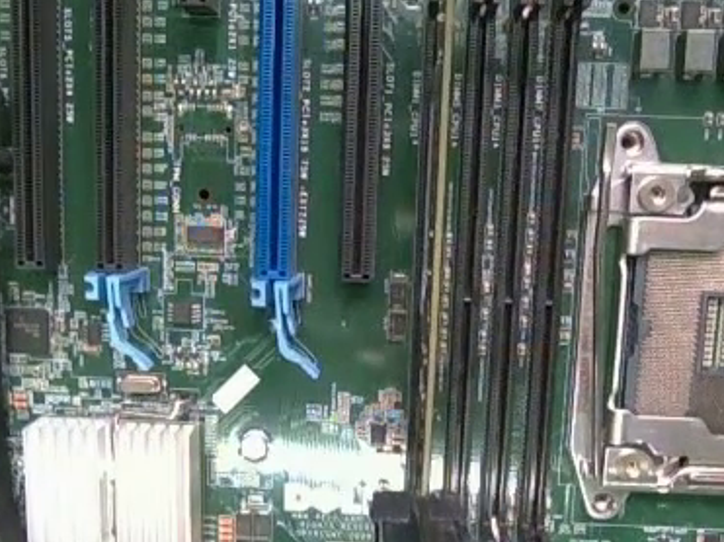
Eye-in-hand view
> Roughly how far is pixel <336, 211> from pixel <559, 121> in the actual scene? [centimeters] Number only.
6.0
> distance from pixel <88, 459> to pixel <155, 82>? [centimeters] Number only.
9.9
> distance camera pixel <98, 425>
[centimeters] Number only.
20.0
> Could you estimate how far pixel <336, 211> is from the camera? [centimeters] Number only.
19.8
